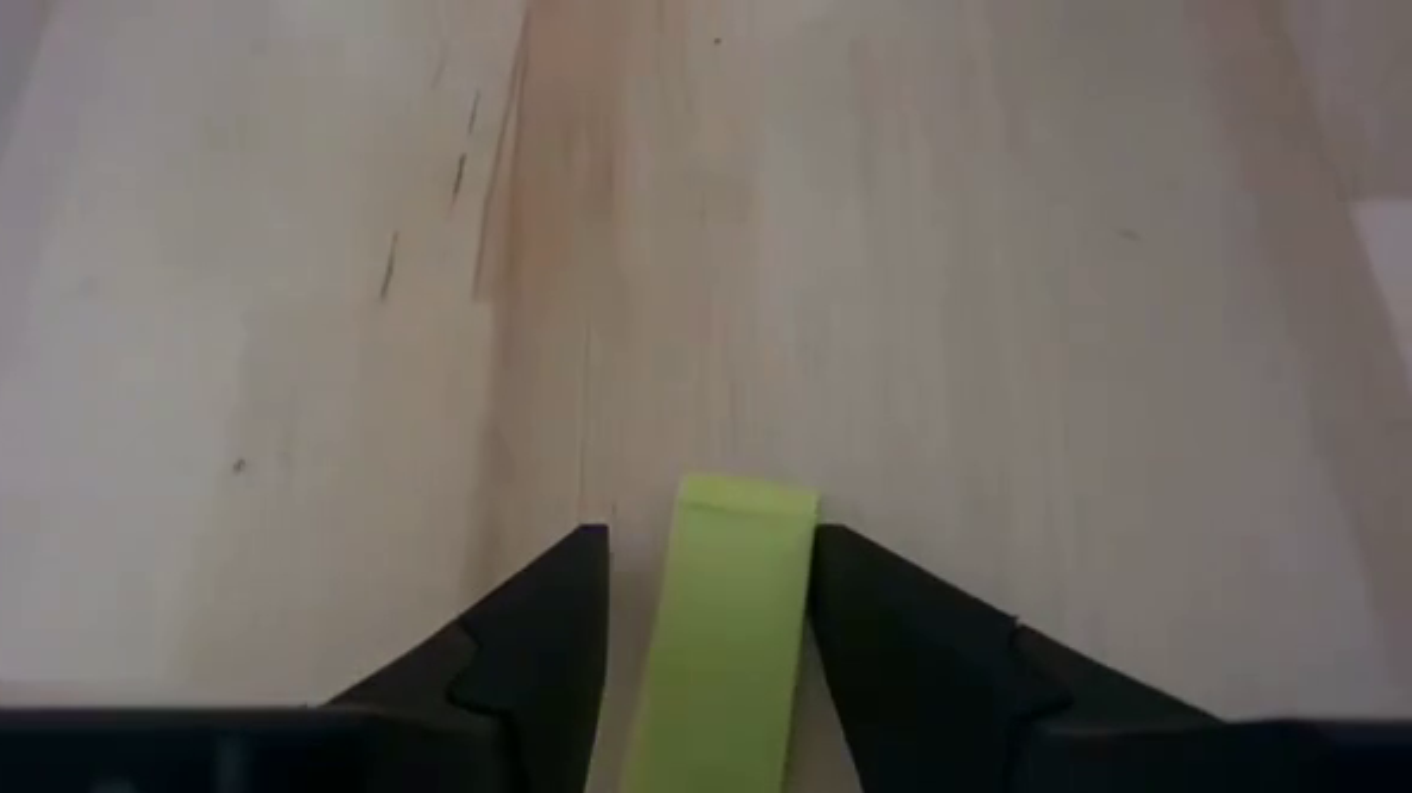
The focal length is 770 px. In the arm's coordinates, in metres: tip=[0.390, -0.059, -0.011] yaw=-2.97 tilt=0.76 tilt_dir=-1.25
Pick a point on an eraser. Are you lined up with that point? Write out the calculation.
Eraser: at (717, 656)
Spot straight below the gripper: (726, 571)
Gap right in the picture ≈ 0.000 m
Gap up in the picture ≈ -0.013 m
Picture right, in the arm's axes = (cos(yaw), sin(yaw)) = (cos(-2.97), sin(-2.97)) = (-0.985, -0.171)
Picture up, in the arm's axes = (-sin(yaw), cos(yaw)) = (0.171, -0.985)
Move = gap right × picture right + gap up × picture up = 0.000 × (-0.985, -0.171) + (-0.013) × (0.171, -0.985) = (-0.002, 0.013) m
Goal = tip + move = (0.390, -0.059) + (-0.002, 0.013) = (0.388, -0.046) m
Distance to move = √((-0.002)² + 0.013²) = 0.013 m
Lined up (within 0.02 m)? 0.013 < 0.02, so yes
